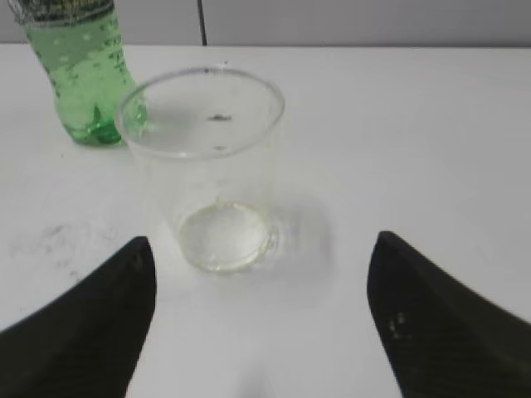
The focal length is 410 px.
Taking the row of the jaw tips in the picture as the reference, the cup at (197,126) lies above it.
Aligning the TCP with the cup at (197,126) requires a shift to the left.
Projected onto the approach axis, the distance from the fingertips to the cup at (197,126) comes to 11.8 cm.
